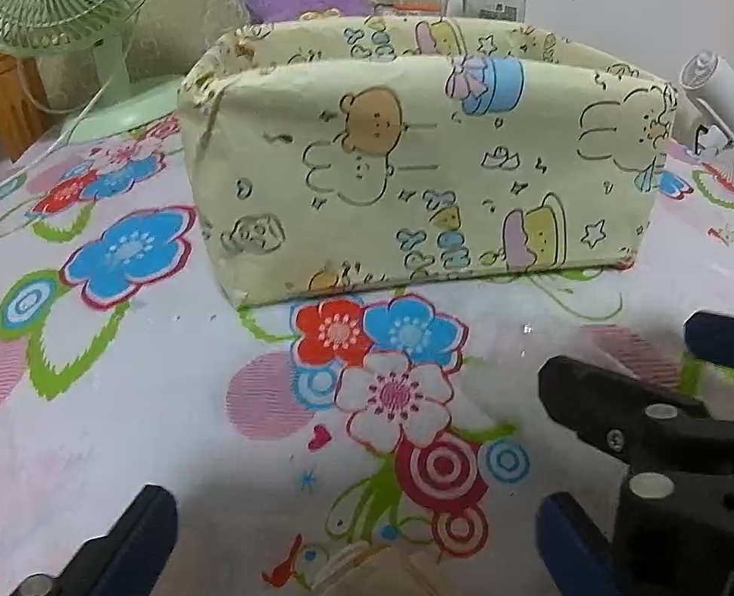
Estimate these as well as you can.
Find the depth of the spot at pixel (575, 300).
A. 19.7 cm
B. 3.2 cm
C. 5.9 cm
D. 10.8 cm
A.
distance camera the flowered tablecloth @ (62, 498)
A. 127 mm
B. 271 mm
A.
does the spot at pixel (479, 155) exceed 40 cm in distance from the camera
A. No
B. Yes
A.
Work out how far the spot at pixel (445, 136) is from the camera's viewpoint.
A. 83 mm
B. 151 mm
B.
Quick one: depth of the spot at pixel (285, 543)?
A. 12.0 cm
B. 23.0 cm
A.
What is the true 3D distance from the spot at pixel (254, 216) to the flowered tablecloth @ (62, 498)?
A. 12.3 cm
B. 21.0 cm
A.
